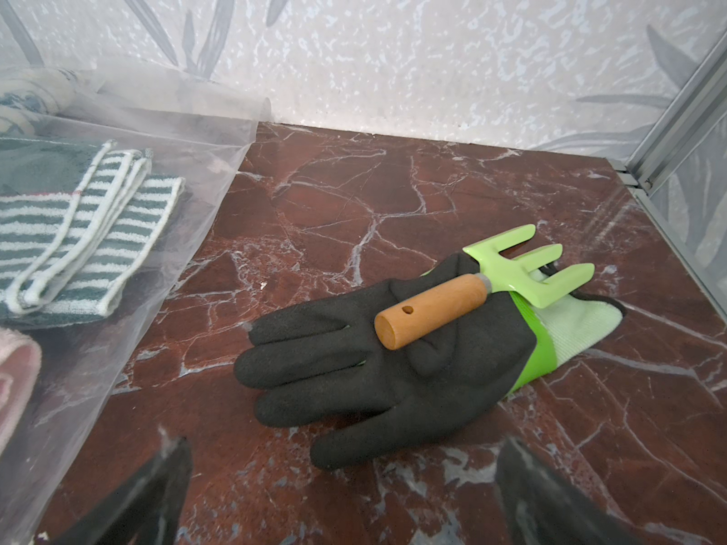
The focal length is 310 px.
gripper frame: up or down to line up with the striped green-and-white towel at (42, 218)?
up

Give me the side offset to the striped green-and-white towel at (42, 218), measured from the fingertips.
22.7 cm to the left

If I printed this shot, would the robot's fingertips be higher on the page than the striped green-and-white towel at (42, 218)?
no

